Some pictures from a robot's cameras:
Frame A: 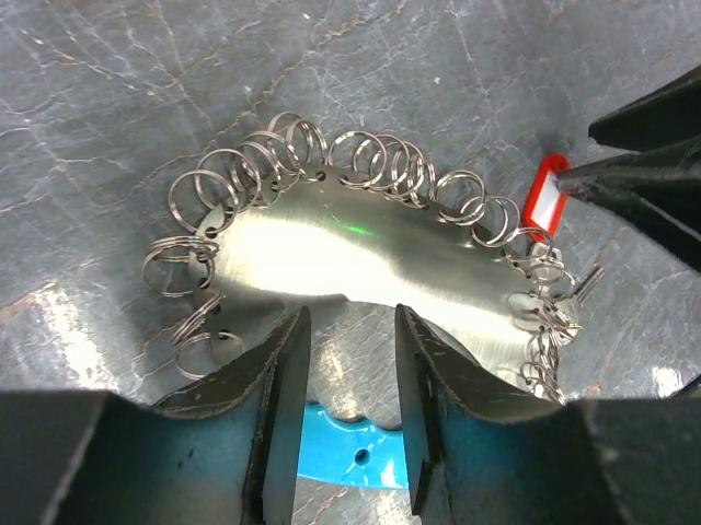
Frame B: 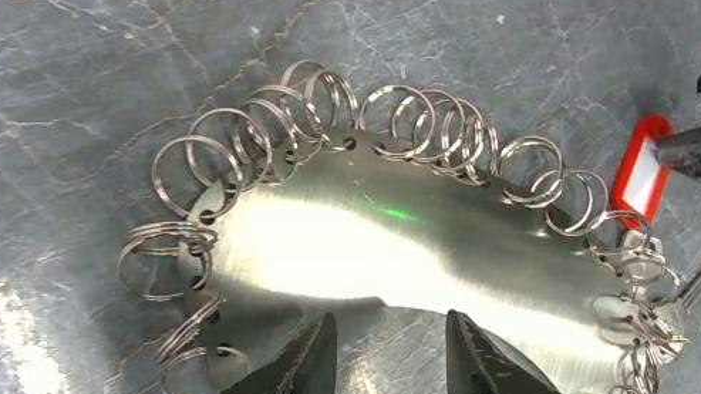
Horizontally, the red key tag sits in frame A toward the right.
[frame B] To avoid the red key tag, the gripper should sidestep left.
